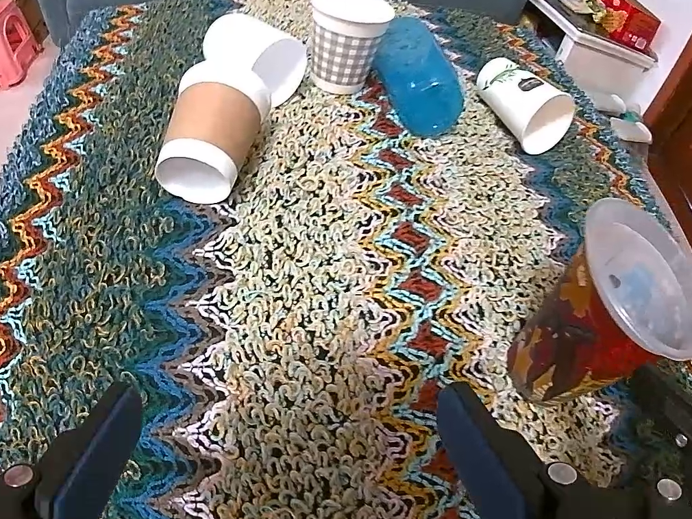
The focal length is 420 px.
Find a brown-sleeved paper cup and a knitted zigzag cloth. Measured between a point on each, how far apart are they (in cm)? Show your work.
Brown-sleeved paper cup: at (221, 107), depth: about 25.4 cm
Knitted zigzag cloth: at (290, 328), depth: about 24.1 cm
Offset in the image plane: about 14.4 cm
Depth offset = 25.4 - 24.1 = 1.3 cm
Distance = sqrt(offset in the image plane^2 + depth offset^2) = sqrt(14.4^2 + 1.3^2) = 14.5 cm
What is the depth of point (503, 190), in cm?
30.7
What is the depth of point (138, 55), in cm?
38.0
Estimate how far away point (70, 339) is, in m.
0.226
